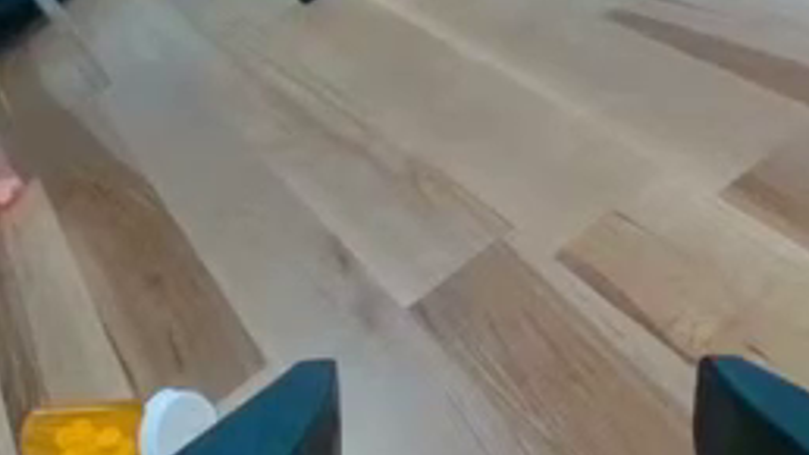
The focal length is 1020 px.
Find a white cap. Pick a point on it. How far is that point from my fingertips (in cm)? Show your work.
Where the fingertips would meet: at (533, 397), depth ≈ 10.9 cm
White cap: at (170, 415), depth ≈ 29.0 cm
Ahead = object depth − fingertip depth = 29.0 − 10.9 = 18.1 cm
Right of the fingertips ≈ -8.6 cm
Down from the fingertips ≈ 3.6 cm
Distance = √(ahead² + right² + down²) = √(18.1² + (-8.6)² + 3.6²) = 20.4 cm
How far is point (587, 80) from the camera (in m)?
0.36
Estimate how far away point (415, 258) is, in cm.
33.1
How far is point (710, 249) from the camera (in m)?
0.28
